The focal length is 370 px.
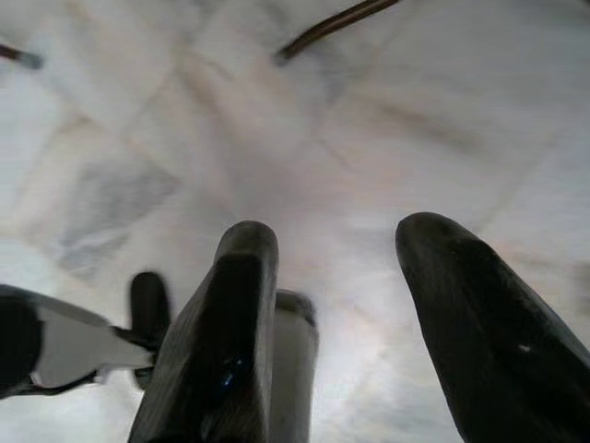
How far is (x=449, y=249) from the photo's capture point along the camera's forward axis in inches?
3.05

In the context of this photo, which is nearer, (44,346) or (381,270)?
(44,346)

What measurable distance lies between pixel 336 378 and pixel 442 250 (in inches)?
23.98

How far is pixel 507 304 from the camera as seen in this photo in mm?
63

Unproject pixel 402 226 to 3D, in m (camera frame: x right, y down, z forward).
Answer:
(0.029, 0.002, 0.102)

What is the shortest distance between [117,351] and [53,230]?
334mm

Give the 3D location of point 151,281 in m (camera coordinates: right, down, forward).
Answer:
(-0.249, 0.108, 0.642)

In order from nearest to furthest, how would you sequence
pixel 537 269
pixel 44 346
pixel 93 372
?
pixel 44 346
pixel 93 372
pixel 537 269

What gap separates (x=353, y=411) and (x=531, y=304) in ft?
2.101

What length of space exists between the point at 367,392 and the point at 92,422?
1.567 ft

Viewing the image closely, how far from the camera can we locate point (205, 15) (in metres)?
0.678

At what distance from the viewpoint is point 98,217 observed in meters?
0.667

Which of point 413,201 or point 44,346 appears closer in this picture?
point 44,346

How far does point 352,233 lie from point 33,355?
0.457m

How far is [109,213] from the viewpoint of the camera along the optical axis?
2.184ft

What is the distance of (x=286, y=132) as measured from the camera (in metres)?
0.649

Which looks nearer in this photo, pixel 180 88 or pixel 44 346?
pixel 44 346

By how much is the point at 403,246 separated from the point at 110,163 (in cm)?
69.0

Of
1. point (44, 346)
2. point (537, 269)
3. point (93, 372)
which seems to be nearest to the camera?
point (44, 346)

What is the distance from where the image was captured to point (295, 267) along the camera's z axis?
63.5cm

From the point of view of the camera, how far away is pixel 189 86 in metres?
0.670

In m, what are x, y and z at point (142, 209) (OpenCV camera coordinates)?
(-0.273, -0.017, 0.662)

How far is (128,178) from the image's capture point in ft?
2.186
